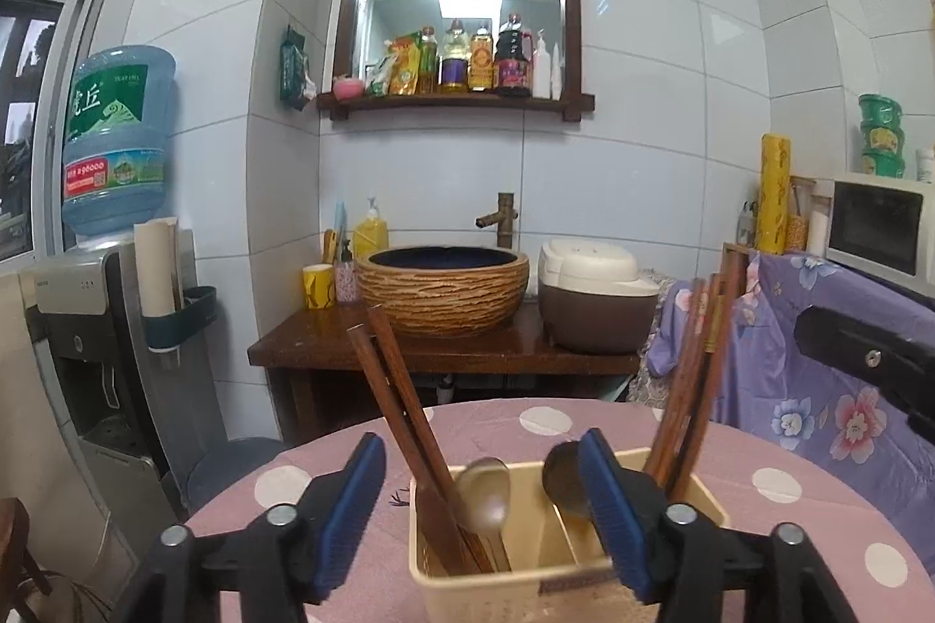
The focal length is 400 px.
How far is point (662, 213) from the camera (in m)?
1.092
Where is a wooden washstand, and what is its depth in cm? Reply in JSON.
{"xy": [443, 354], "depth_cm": 72.0}
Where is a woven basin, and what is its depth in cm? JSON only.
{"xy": [443, 290], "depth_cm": 71.5}
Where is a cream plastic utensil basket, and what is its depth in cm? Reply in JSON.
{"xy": [547, 620], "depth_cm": 14.4}
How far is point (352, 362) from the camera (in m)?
0.723
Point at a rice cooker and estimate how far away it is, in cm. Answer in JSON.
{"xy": [595, 303], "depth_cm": 66.7}
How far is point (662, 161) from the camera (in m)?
1.036
